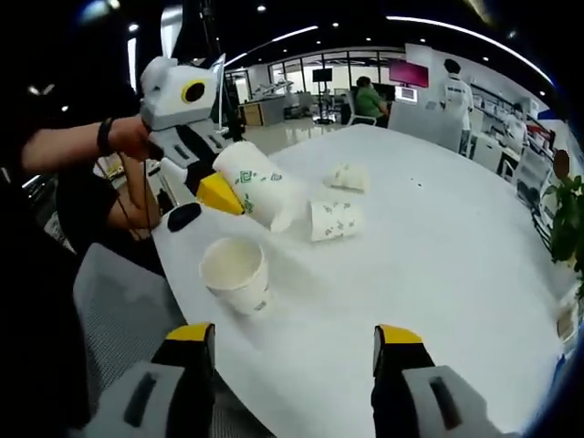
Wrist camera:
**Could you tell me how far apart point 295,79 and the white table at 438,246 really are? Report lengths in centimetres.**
Just about 605.3 cm.

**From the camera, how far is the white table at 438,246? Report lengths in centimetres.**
Roughly 28.8 cm.

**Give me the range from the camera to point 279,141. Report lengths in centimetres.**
Roughly 316.6 cm from the viewpoint.

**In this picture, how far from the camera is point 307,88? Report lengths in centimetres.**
It's about 433.5 cm away.

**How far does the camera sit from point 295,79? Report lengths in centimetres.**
That's 427.9 cm.

